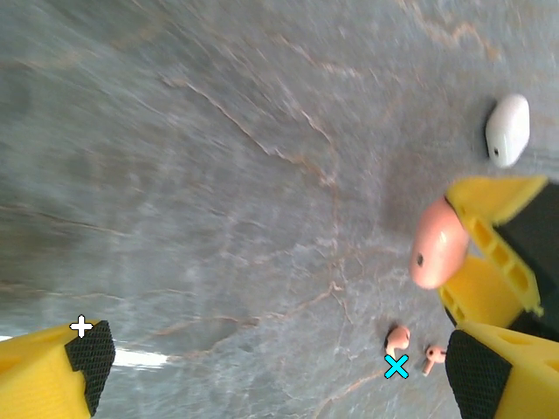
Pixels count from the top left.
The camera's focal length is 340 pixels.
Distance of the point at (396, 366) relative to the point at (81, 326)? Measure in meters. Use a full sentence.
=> The segment joining the point at (81, 326) and the point at (396, 366) has a length of 0.291 meters.
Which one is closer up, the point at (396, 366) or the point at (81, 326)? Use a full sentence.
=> Between the point at (396, 366) and the point at (81, 326), the one more in the foreground is the point at (81, 326).
